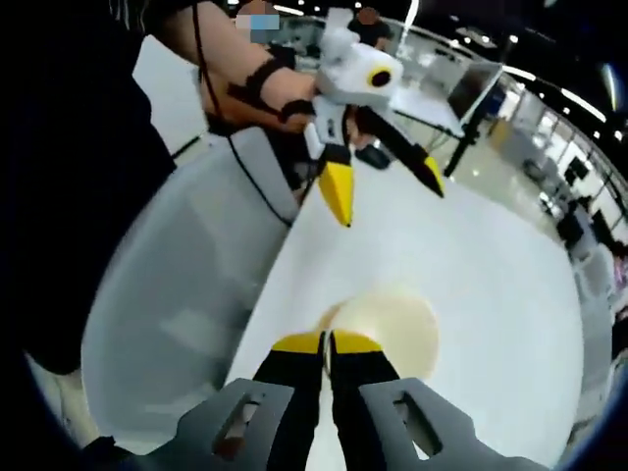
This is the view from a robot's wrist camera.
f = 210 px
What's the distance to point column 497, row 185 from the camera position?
approximately 2261mm
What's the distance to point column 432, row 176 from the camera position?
approximately 203mm
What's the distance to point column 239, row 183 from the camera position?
approximately 255mm
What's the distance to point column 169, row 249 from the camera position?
approximately 174mm
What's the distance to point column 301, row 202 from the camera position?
approximately 386mm
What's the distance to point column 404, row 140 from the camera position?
approximately 201mm
